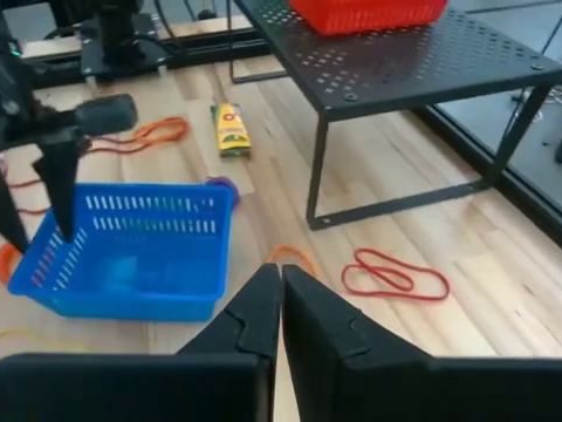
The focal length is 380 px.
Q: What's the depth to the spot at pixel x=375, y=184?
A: 42.7cm.
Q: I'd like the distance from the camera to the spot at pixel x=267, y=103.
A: 53.2cm.
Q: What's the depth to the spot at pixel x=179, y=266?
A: 33.6cm.
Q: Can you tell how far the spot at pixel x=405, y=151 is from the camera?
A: 47.3cm.
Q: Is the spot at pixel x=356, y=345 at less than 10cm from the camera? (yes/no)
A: Yes.
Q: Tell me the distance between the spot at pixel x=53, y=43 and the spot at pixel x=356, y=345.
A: 76.2cm.
